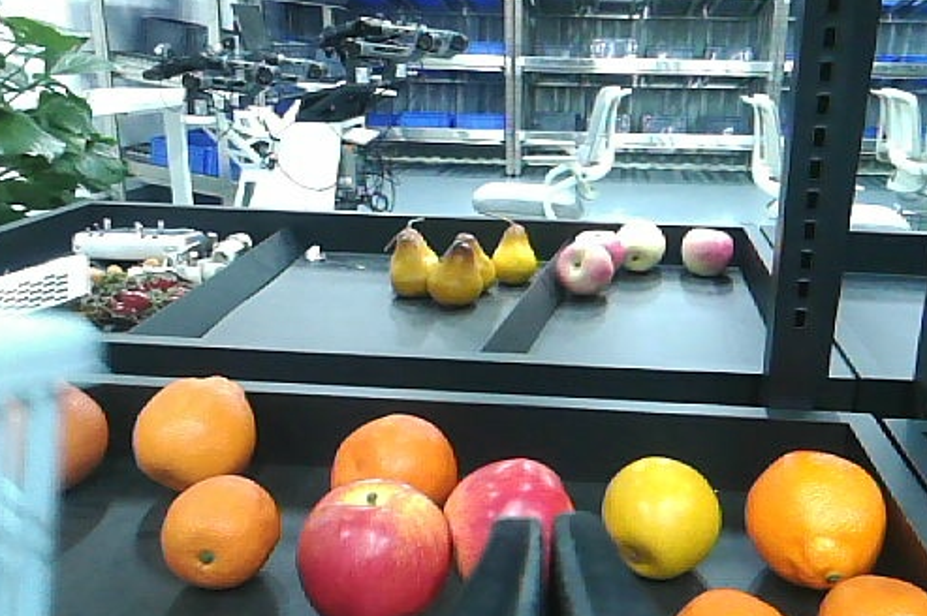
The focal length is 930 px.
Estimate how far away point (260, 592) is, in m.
0.635
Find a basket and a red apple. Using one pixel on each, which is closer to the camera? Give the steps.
Basket: at (8, 361), depth ≈ 36.1 cm
Red apple: at (371, 558), depth ≈ 55.7 cm
Depths: 36.1 < 55.7
Closer to the camera: basket
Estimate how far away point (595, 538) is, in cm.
10.7
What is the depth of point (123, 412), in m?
0.820
